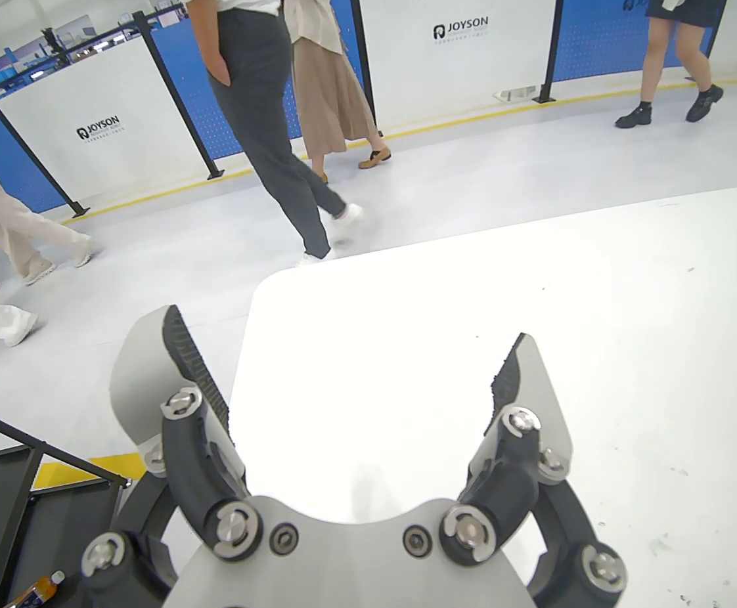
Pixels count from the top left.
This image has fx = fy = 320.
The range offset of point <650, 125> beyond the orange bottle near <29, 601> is 1.51 meters.
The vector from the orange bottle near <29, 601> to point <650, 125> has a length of 3.82 meters.
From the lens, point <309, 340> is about 0.38 meters away.
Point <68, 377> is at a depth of 1.40 meters.
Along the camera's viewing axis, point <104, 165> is 2.64 meters out.
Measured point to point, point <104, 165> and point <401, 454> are 3.65 meters apart.
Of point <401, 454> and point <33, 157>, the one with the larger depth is point <33, 157>.
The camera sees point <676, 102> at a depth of 2.32 meters.
